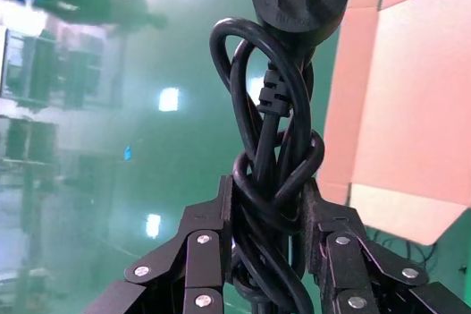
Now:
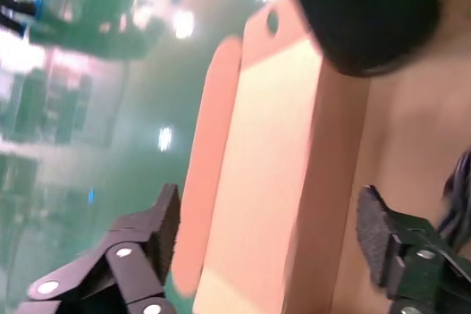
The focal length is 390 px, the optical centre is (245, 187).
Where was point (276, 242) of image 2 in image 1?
[458, 144]
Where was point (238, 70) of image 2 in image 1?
[378, 8]
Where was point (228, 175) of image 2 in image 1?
[378, 100]
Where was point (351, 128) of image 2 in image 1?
out of view
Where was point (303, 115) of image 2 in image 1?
out of view
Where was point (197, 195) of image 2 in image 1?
[340, 121]
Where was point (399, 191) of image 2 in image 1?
out of view
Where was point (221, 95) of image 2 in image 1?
[362, 30]
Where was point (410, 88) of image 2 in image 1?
out of view
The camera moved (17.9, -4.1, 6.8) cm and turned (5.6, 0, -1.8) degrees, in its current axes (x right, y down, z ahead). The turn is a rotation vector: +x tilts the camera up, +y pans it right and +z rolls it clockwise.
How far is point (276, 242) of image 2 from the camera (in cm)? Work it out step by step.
Match in image 1: (458, 144)
Lens distortion: small
With the camera's turn undone = (458, 144) rotated by (-5.6, 0, 1.8) degrees = (458, 189)
Disparity in x = 458 - 276 = 182 px
Pixels from centre = 458 - 245 = 213 px
Depth = (focal length × move right - pixels from centre × move ahead) / disparity = (390 × 17.9 - 213 × 6.8) / 182 = (6981 - 1448.4) / 182 = 5532.6 / 182 = 30.4 cm
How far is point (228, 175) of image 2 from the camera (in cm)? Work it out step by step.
Match in image 1: (378, 100)
Lens distortion: small
With the camera's turn undone = (378, 100) rotated by (-5.6, 0, 1.8) degrees = (378, 143)
Disparity in x = 378 - 228 = 150 px
Pixels from centre = 378 - 245 = 133 px
Depth = (focal length × move right - pixels from centre × move ahead) / disparity = (390 × 17.9 - 133 × 6.8) / 150 = (6981 - 904.4) / 150 = 6076.6 / 150 = 40.5 cm
